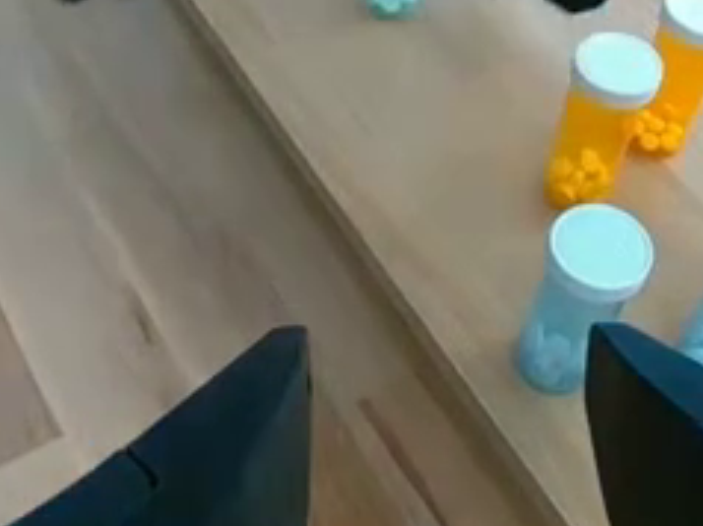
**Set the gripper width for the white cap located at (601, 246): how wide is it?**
That'd be about 0.026 m.

